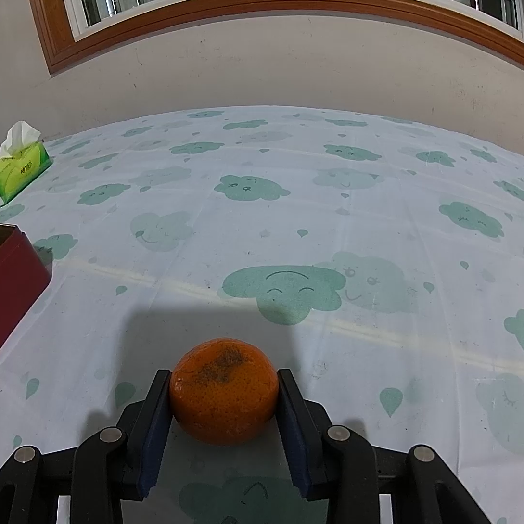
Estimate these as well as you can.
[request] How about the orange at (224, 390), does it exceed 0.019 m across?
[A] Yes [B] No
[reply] A
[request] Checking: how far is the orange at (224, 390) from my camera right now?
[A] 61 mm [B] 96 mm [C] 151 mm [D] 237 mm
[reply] B
